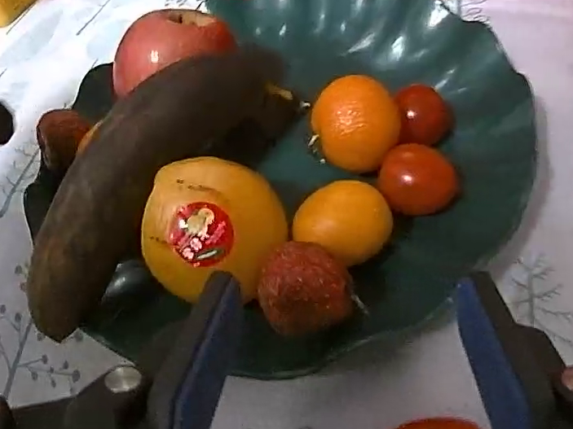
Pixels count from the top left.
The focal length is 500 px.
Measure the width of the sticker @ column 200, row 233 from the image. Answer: Around 20mm across.
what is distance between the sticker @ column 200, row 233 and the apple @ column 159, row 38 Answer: Approximately 111mm.
